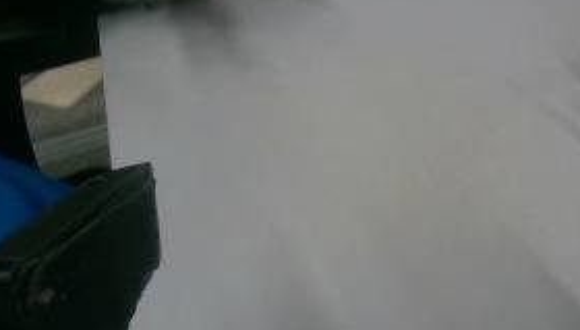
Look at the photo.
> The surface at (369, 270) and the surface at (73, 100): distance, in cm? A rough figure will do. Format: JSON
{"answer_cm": 132}
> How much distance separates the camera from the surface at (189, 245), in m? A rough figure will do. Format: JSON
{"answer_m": 0.22}
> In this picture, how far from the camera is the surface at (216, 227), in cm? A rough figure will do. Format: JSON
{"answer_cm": 22}
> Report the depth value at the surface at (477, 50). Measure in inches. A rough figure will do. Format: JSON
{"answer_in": 12}
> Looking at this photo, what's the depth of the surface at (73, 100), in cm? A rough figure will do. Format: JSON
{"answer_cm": 132}
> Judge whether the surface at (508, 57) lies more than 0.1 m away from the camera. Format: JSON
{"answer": true}
